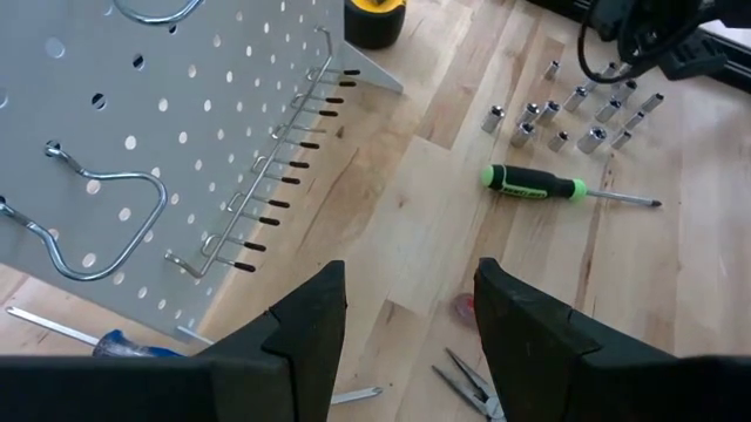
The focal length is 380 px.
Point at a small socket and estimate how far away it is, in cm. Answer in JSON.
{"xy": [580, 94], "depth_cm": 46.8}
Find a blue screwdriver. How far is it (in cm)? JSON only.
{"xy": [113, 346], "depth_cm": 28.0}
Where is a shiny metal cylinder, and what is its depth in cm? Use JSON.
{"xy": [595, 136], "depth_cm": 42.5}
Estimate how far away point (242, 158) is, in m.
0.274
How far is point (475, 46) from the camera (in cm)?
50.1
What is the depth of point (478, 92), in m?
0.465
